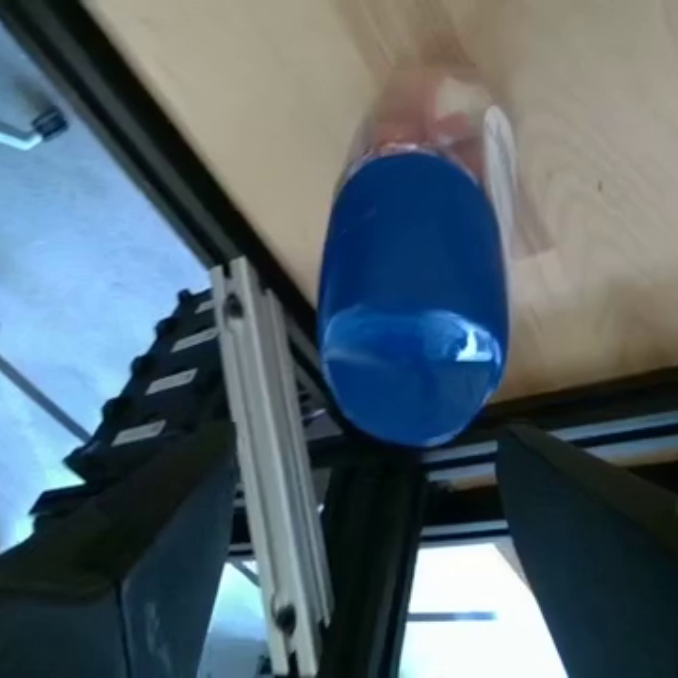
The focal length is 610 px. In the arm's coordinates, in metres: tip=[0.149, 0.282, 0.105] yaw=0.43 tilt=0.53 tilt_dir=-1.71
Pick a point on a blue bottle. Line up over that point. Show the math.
Blue bottle: at (413, 283)
Where the gripper would land: (393, 385)
Error right in the image: about -0.001 m
Error up in the image: about 0.019 m
Image right, in the arm's axes = (cos(yaw), sin(yaw)) = (cos(0.43), sin(0.43)) = (0.909, 0.417)
Image up, in the arm's axes = (-sin(yaw), cos(yaw)) = (-0.417, 0.909)
Move = error right * image right + error up * image up = -0.001 * (0.909, 0.417) + 0.019 * (-0.417, 0.909) = (-0.009, 0.017) m
New position = tip + move = (0.149, 0.282) + (-0.009, 0.017) = (0.140, 0.299) m
Length of the move = sqrt((-0.009)^2 + 0.017^2) = 0.019 m
Lined up before the move (within 0.02 m)? 0.019 < 0.02, so yes
